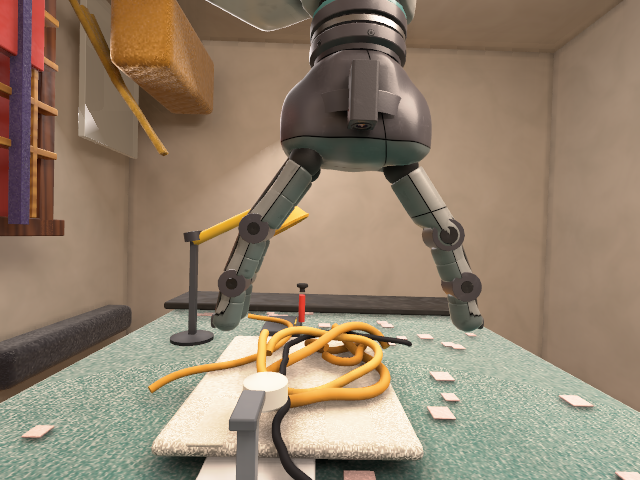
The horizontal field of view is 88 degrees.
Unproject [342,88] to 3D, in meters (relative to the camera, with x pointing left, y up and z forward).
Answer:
(-0.012, 0.083, 0.179)

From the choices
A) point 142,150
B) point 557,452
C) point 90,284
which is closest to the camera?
point 557,452

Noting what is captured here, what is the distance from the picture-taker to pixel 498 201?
282.6 centimetres

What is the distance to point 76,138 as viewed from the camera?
2165 millimetres

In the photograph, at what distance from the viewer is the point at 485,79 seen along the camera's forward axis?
2805mm

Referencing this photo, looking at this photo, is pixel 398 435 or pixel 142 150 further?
pixel 142 150

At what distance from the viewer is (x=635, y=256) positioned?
2.046 metres

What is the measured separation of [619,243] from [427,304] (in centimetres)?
188.7

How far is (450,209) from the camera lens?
2.822 m

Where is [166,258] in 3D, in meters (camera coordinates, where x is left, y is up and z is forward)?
(1.307, -0.158, 2.796)

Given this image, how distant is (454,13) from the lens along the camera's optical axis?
2.349 m

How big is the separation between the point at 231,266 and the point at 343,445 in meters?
0.280

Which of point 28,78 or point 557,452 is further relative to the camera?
point 28,78

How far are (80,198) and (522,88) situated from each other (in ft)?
11.654

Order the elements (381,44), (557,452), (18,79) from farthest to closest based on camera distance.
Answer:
(18,79)
(557,452)
(381,44)

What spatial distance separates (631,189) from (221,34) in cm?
315.1

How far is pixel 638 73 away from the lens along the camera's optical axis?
205.9 centimetres

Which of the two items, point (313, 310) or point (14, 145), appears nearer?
point (313, 310)

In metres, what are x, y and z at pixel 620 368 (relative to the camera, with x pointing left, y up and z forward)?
(-1.944, -0.831, 2.124)

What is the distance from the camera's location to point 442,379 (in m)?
0.600

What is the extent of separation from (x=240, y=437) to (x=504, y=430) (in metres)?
0.383

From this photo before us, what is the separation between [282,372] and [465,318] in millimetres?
329

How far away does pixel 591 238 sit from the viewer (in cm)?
237.5
